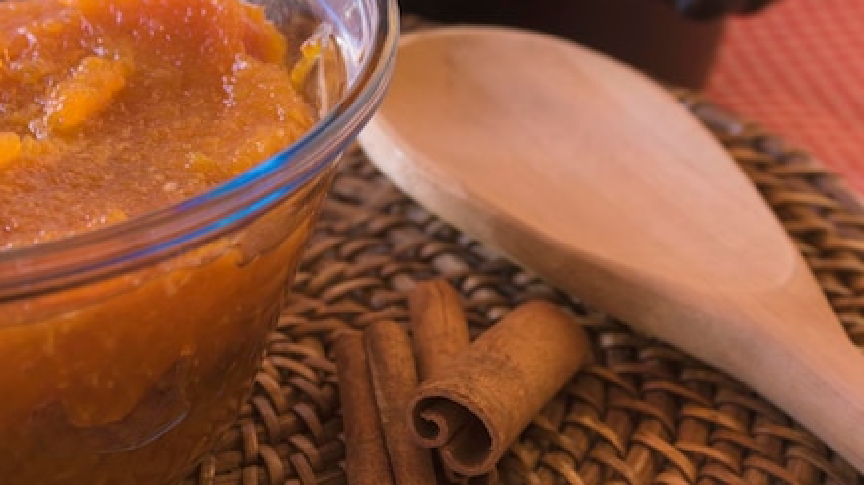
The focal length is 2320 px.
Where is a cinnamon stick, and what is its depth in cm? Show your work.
Location: (498, 387)
Opposite edges: (425, 446), (569, 316)
Apparent size = sqrt((569 - 425)**2 + (446 - 316)**2) = 194 px
Real size ~ 3.8 cm
Distance = focal length * real size / apparent size = 2320 * 3.8 / 194 = 45.4 cm
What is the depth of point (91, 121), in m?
0.425
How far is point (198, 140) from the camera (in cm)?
42.5
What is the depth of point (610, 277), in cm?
48.9
